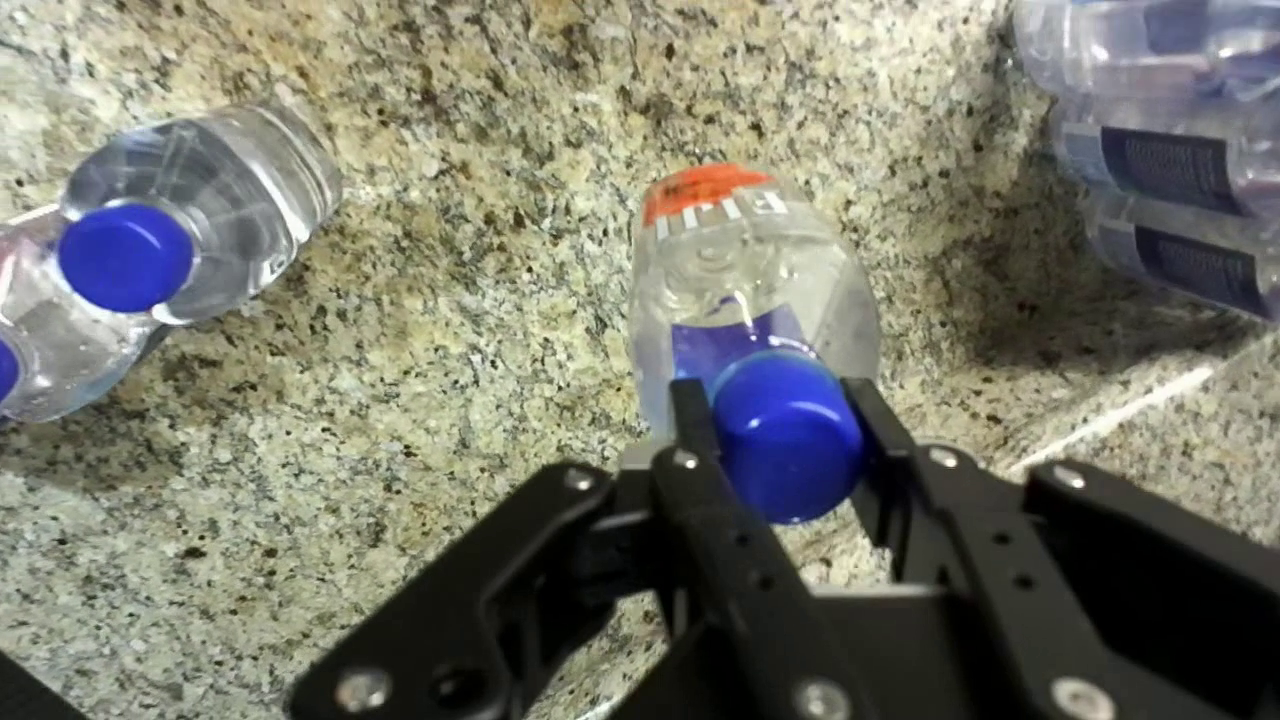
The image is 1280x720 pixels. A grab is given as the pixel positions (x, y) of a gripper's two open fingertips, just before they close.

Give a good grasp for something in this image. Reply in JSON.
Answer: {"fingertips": [[60, 161], [257, 336]]}

